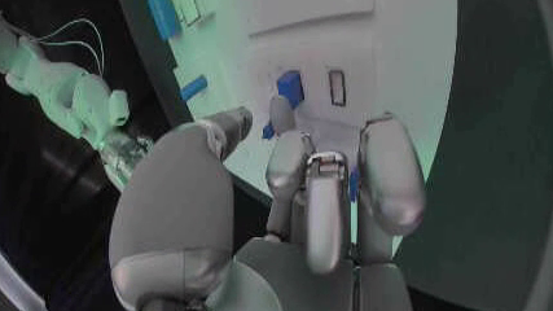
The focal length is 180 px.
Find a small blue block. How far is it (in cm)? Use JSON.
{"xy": [289, 87], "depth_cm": 13.2}
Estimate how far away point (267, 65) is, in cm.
15.9
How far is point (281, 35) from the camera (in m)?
0.136
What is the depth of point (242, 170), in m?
0.345
